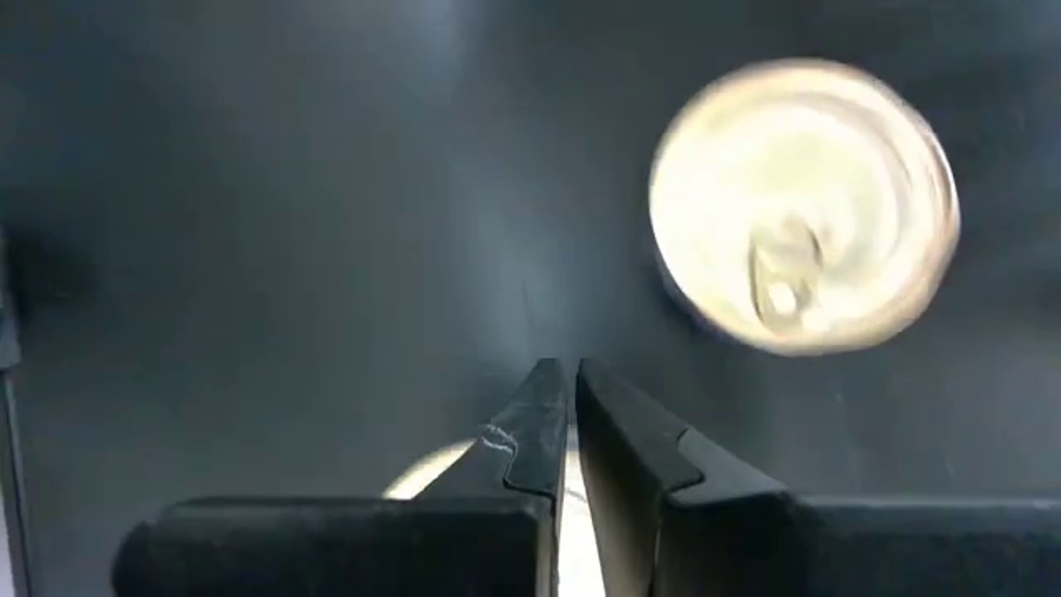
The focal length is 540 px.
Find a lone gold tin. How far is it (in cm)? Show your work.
Location: (803, 209)
Opposite edges: (652, 226), (955, 188)
Size in the image = sqrt((955 - 652)**2 + (226 - 188)**2) = 305 px
Real size ~ 8.8 cm
Distance from the camera = focal length * real size / size in the image = 540 * 8.8 / 305 = 15.6 cm
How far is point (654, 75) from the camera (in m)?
0.222
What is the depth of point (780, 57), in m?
0.215
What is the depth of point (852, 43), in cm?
21.2
